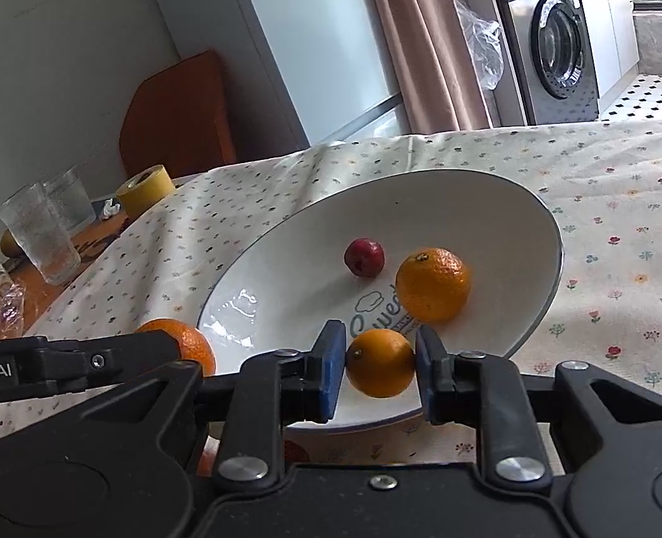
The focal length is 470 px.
smaller orange (x, y): column 380, row 363
pixel of the small red fruit: column 364, row 256
the spot at column 252, row 401 camera distance: 8.0 cm.
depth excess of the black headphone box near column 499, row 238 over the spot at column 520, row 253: Not in the image.
the spot at column 299, row 138 range from camera: 107.1 cm.
